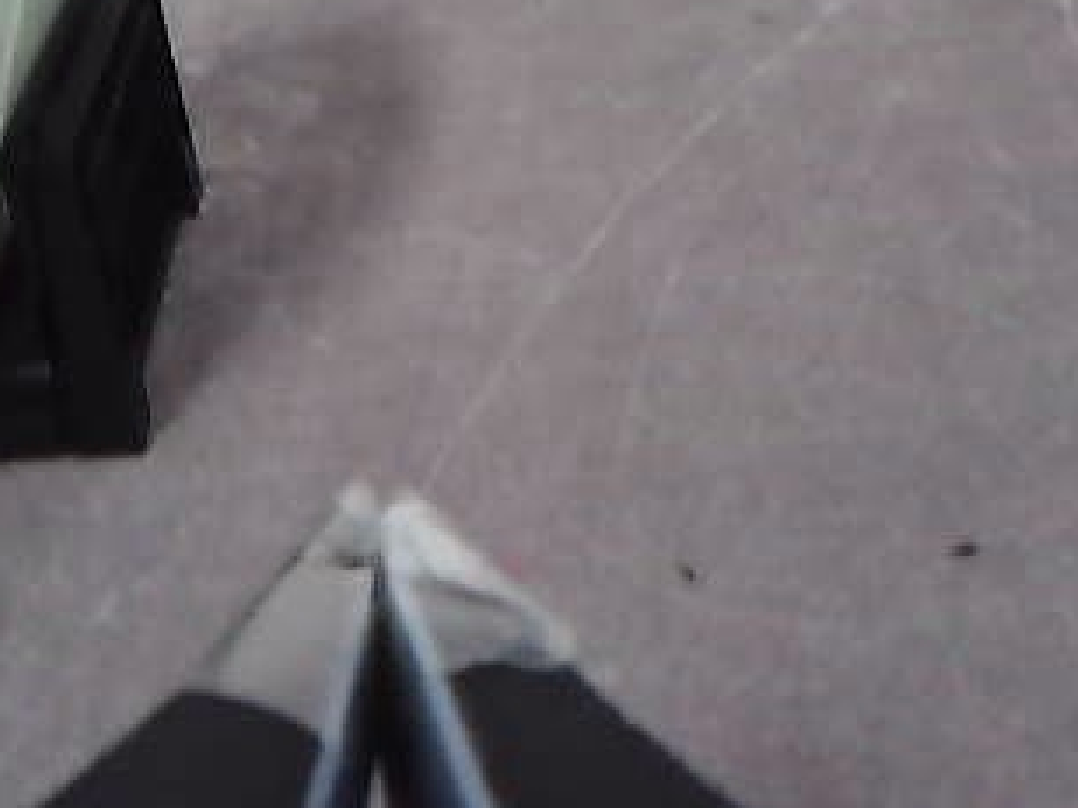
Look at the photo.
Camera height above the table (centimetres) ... 23.0
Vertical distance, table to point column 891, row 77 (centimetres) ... 0.0
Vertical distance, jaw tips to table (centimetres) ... 13.7
